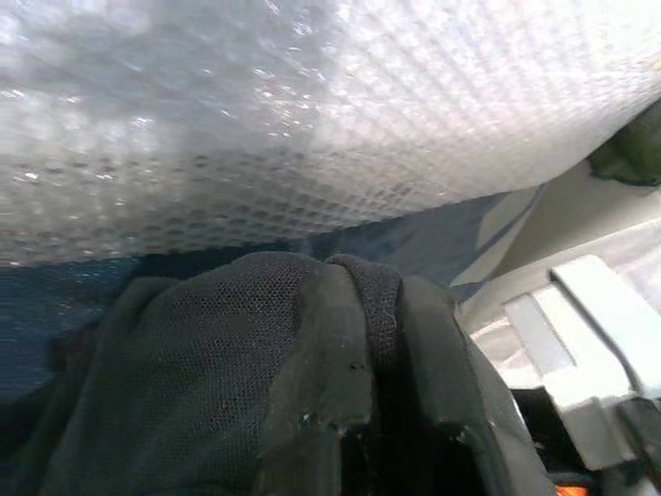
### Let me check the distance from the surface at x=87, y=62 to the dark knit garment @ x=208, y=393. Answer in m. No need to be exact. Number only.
0.08

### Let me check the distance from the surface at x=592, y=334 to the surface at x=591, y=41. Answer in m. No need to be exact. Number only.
0.14

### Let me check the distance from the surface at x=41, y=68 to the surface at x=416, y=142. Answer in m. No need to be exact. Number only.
0.14

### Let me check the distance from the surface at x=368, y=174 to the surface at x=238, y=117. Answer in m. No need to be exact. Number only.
0.08

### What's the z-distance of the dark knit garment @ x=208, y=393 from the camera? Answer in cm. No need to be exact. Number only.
10

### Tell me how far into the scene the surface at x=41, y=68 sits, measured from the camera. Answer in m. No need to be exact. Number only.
0.09

